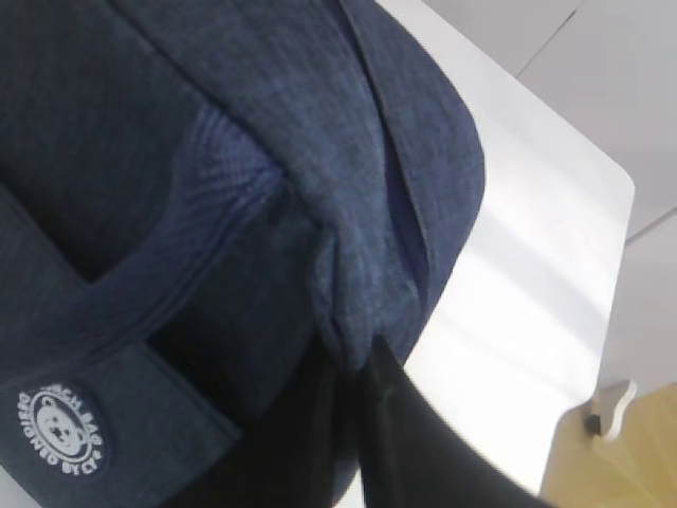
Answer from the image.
* **relative depth point (560, 164) wrt point (505, 470):** 269mm
* **Euclidean distance point (625, 337) to point (646, 484):** 465mm
* **3D dist point (560, 164) to point (505, 470):** 380mm
* **closest to lens, point (676, 73) or point (625, 337):** Point (676, 73)
* **point (492, 382) z-depth:** 356mm
